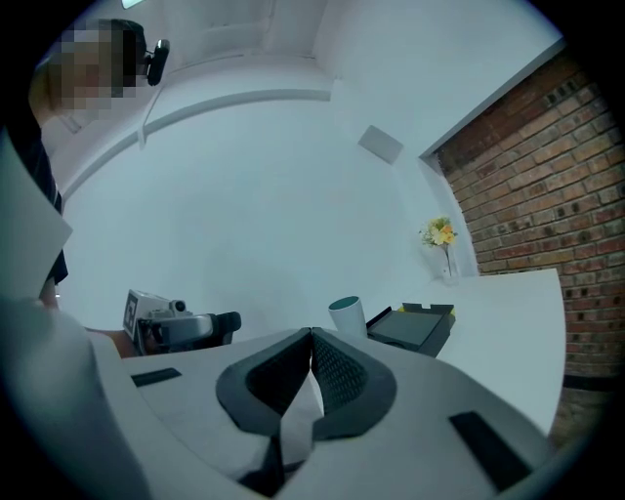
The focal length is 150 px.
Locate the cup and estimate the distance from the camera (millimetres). (346,315), 304 millimeters
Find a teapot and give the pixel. No teapot in view, so I can't say.
